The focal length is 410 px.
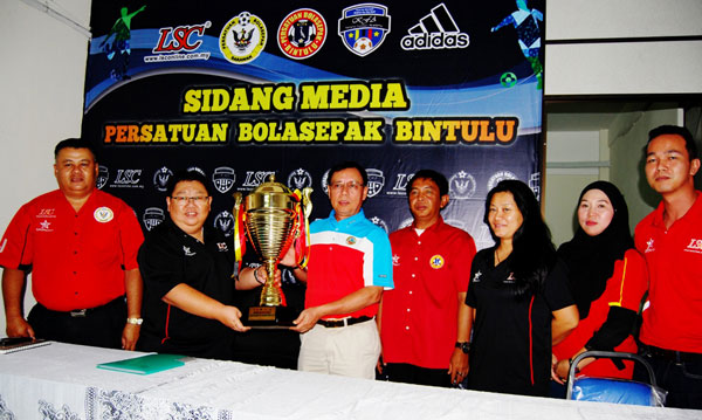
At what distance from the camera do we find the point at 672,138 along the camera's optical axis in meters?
1.95

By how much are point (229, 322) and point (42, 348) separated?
2.29 feet

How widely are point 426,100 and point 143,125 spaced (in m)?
2.59

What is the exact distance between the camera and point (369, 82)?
331cm

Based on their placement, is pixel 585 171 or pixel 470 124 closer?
pixel 470 124

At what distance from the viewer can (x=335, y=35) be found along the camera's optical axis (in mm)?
3389

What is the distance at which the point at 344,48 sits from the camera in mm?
3367

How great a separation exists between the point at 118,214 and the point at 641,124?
5.84 m

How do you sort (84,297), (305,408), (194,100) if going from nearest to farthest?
(305,408)
(84,297)
(194,100)

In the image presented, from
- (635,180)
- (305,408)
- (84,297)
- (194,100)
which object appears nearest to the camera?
(305,408)

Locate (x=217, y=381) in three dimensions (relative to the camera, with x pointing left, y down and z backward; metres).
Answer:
(0.42, 0.55, -1.29)

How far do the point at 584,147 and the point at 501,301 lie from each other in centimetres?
666

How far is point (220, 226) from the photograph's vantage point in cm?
350

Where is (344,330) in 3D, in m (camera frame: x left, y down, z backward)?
(0.03, 0.64, -2.16)

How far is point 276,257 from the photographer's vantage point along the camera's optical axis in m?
2.02

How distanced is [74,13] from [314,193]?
292cm

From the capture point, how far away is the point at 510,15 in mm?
3092

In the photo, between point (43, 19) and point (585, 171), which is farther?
point (585, 171)

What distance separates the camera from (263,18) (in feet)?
11.6

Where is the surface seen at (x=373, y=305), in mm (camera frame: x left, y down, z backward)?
(-127, 533, -2256)

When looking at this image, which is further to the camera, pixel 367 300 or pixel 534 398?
pixel 367 300

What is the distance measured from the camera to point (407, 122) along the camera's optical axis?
3.22 m

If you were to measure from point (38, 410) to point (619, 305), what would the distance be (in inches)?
90.1
